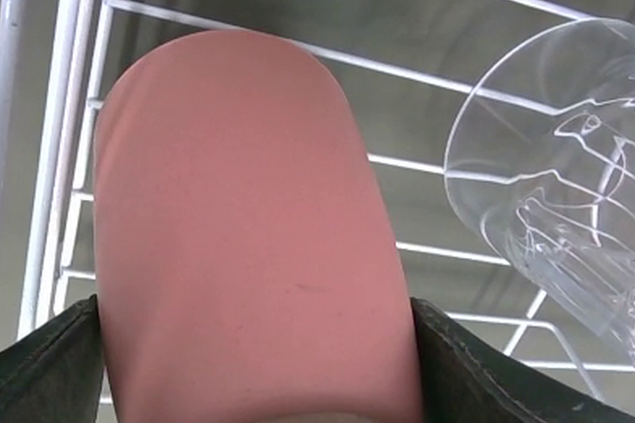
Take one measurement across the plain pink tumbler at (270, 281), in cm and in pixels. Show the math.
Real size ≈ 6.1 cm
Edges: (100, 306), (399, 263)
Apparent size = sqrt((399 - 100)^2 + (306 - 263)^2) = 302 px
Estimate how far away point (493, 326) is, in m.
0.284
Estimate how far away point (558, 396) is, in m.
0.087
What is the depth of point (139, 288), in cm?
12.0
